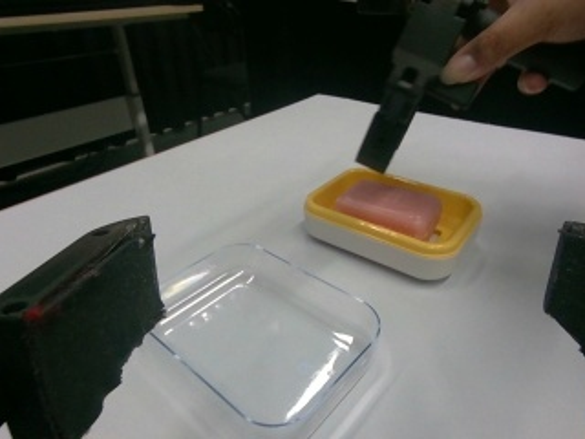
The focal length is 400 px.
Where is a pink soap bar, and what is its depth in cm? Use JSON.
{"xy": [401, 209], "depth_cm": 30.4}
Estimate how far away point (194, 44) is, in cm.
229.5
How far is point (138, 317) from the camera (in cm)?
8.2
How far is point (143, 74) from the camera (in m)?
2.13
